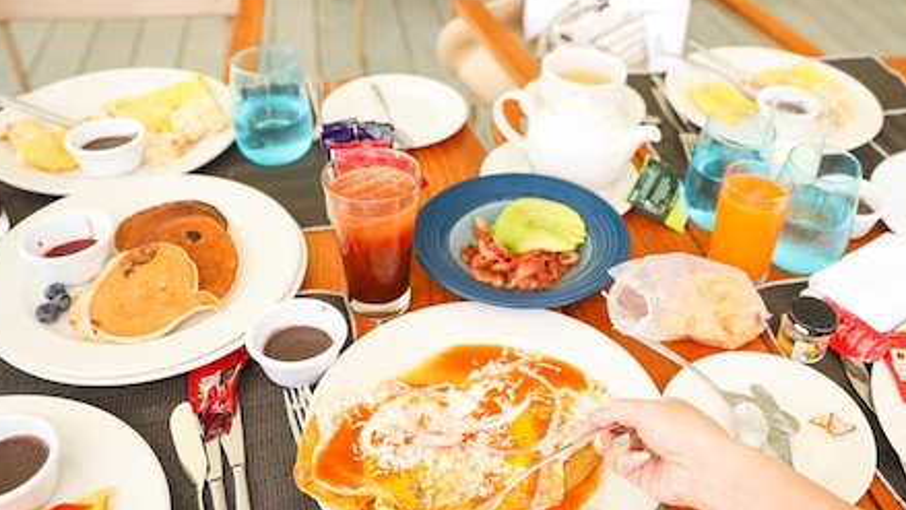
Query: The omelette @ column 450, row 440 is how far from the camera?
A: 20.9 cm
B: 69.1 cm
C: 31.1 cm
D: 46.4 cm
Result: B: 69.1 cm
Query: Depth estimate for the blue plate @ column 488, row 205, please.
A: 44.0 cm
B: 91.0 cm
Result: B: 91.0 cm
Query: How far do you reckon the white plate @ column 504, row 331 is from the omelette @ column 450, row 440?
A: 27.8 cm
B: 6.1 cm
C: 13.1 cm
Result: C: 13.1 cm
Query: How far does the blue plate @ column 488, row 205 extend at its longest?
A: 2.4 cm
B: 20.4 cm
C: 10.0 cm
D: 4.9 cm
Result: B: 20.4 cm
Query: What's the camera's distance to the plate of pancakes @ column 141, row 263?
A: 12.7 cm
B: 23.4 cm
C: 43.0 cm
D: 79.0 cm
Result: D: 79.0 cm
